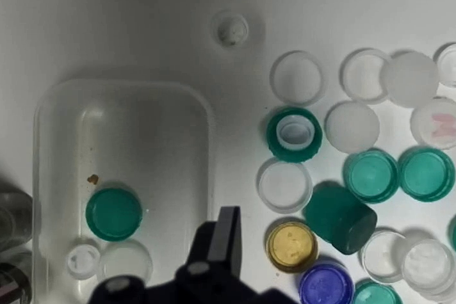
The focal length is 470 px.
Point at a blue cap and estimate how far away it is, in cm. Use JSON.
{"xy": [326, 283], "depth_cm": 34.9}
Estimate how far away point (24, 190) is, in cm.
35.2
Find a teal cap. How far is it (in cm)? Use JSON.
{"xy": [113, 206], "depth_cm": 34.3}
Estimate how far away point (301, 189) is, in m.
0.35
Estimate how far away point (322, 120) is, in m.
0.35
